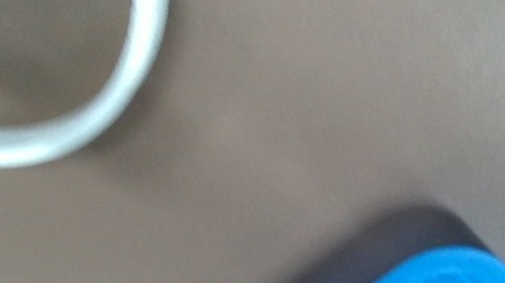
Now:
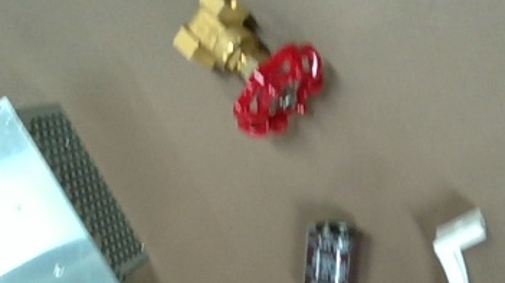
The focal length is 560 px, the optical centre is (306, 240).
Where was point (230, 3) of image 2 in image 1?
out of view
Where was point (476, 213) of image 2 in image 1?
out of view
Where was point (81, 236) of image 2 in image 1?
out of view
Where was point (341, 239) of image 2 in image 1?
out of view
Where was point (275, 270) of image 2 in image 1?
out of view
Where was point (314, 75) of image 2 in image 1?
out of view
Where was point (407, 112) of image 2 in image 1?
out of view
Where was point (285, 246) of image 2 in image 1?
out of view
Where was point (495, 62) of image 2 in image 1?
out of view
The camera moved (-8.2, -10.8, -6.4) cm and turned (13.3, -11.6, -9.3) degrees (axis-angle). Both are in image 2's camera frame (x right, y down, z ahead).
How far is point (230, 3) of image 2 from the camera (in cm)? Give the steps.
In image 1: out of view, so can't triangulate
Depth ≈ 27.3 cm
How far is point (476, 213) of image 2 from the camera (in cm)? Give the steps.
In image 1: out of view, so can't triangulate
Depth ≈ 29.0 cm
